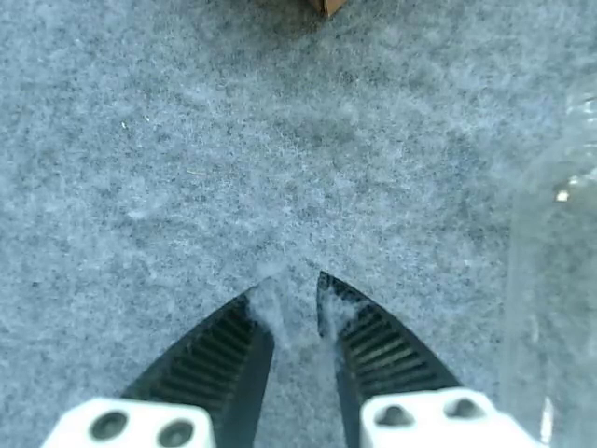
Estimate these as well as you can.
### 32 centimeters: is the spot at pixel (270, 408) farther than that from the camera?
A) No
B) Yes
A

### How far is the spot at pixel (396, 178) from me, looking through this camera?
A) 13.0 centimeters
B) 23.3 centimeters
A

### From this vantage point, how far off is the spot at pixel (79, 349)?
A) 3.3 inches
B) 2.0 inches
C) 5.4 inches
C

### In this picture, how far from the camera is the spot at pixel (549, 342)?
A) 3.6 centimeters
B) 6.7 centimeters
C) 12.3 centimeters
C

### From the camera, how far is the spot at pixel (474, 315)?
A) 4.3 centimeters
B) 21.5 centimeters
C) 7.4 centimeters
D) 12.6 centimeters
D

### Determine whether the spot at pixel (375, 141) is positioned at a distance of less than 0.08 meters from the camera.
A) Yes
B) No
B

